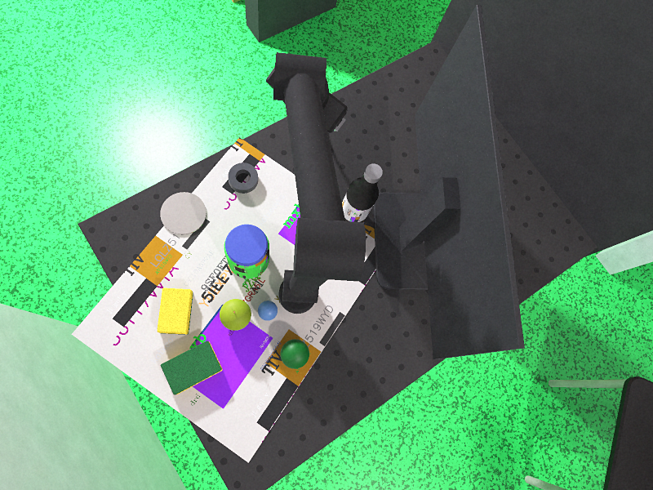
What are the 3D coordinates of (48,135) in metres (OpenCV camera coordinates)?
(-1.142, -0.448, 1.961)

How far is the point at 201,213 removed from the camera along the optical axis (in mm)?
1010

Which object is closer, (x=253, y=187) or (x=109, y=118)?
(x=253, y=187)

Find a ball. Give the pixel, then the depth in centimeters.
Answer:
[295,354], 90.3 centimeters

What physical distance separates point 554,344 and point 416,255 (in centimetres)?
126.5

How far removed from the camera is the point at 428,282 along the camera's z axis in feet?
3.051

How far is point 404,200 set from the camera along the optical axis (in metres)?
1.070

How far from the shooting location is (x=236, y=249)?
2.896 feet

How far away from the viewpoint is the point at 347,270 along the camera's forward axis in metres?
0.452

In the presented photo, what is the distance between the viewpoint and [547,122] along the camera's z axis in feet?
3.422

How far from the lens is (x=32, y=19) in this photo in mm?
2097

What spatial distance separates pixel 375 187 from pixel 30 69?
1.890 m

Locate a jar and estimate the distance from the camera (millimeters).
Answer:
(247, 251), 884 millimeters

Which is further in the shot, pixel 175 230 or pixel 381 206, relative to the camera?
pixel 381 206

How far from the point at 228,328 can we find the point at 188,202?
28.8cm

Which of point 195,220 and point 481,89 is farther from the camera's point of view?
point 195,220

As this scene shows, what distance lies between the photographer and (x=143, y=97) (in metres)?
2.059

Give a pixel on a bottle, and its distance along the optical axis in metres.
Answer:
[362, 194], 0.890 metres

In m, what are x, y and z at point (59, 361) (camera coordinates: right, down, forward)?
(-0.698, 0.304, 1.245)

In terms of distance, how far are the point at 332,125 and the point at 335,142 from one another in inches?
13.46
